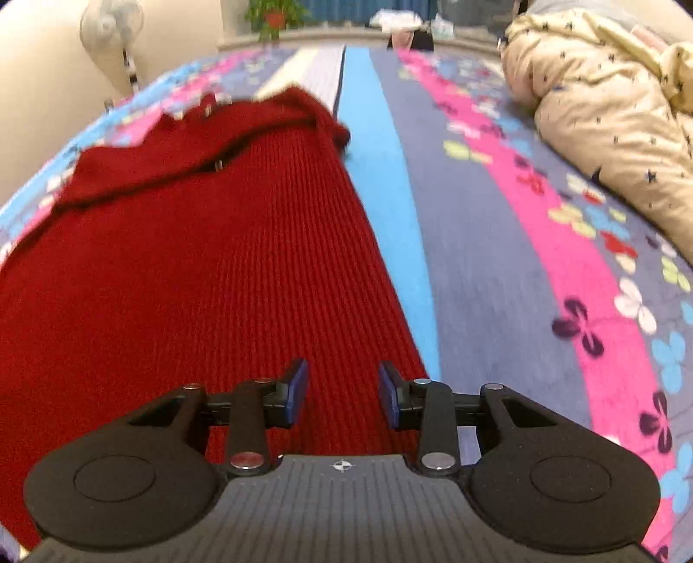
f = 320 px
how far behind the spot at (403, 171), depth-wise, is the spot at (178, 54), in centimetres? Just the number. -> 107.3
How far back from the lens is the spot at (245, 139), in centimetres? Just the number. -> 36.5
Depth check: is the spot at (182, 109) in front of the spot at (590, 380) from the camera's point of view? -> no
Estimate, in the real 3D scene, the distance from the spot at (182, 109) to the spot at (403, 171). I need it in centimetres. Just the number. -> 60.5
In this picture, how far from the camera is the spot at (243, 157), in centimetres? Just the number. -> 36.2
